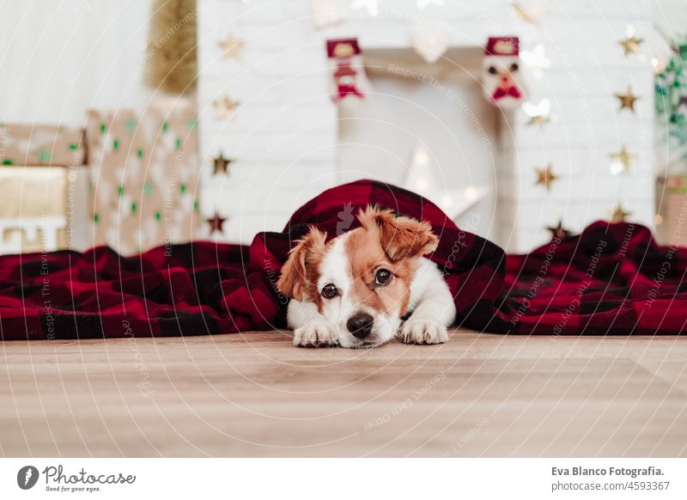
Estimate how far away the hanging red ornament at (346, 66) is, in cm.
319.9
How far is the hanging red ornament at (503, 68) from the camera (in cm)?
317.0
